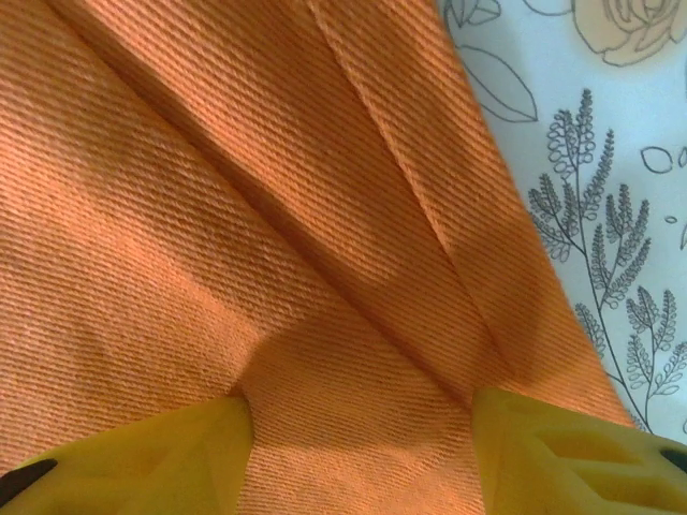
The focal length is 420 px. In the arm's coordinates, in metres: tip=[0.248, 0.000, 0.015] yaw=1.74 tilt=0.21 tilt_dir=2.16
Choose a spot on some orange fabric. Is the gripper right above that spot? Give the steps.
Orange fabric: pixel (259, 197)
Going straight down, the gripper lands at: (355, 411)
Error right in the picture ~ -0.017 m
Error up in the picture ~ 0.049 m
Picture right, in the arm's axes = (cos(yaw), sin(yaw)) = (cos(1.74), sin(1.74)) = (-0.168, 0.986)
Picture up, in the arm's axes = (-sin(yaw), cos(yaw)) = (-0.986, -0.168)
Move = error right * picture right + error up * picture up = -0.017 * (-0.168, 0.986) + 0.049 * (-0.986, -0.168) = (-0.045, -0.025) m
Goal = tip + move = (0.248, 0.000) + (-0.045, -0.025) = (0.203, -0.025) m
Distance to move = sqrt((-0.045)**2 + (-0.025)**2) = 0.051 m
Lined up (within 0.02 m)? 0.051 >= 0.02, so no
